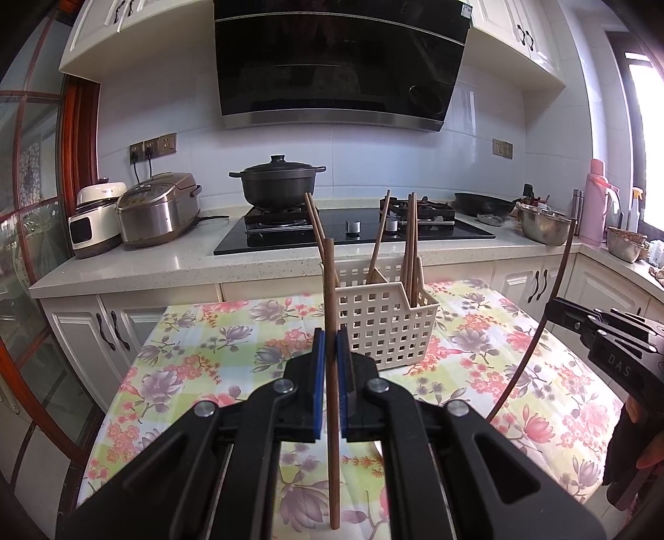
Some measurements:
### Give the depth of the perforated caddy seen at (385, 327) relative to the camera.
Roughly 31.3 cm from the viewpoint.

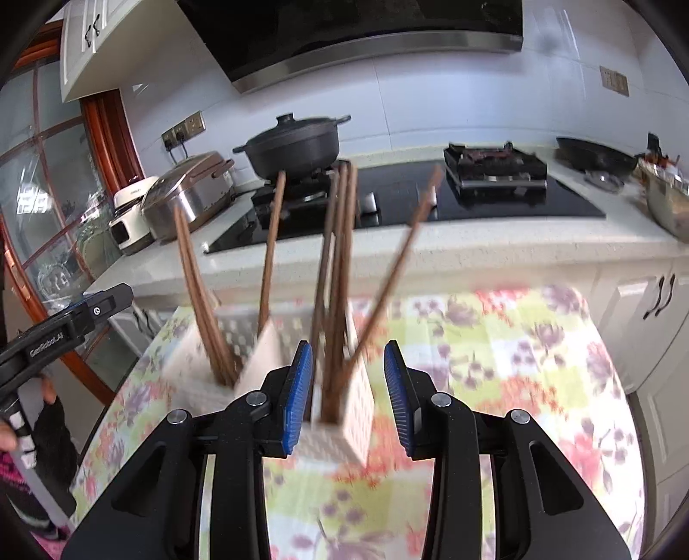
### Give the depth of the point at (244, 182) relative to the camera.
Roughly 94.1 cm from the viewpoint.

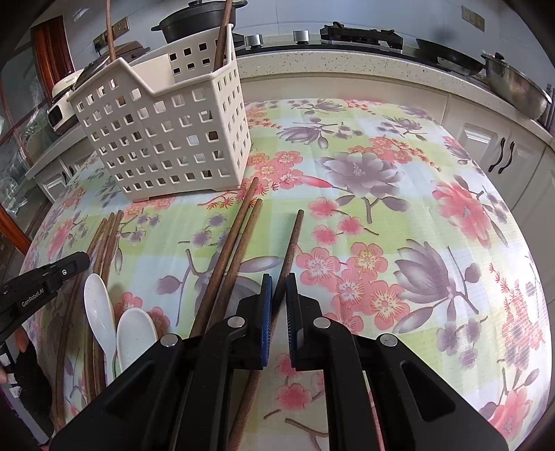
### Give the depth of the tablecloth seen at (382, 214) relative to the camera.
Roughly 15.9 cm from the viewpoint.

